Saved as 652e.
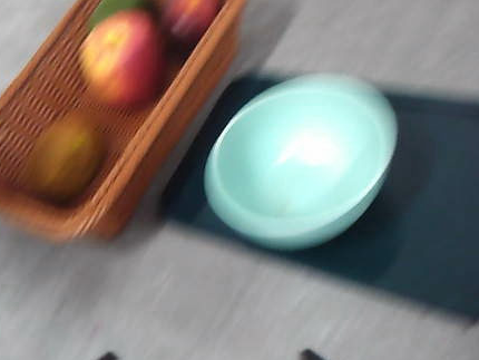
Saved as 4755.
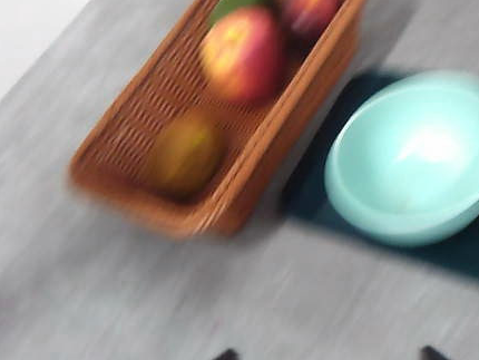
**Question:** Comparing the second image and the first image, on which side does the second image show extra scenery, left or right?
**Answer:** left

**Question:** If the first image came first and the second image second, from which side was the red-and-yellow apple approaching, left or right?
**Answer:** left

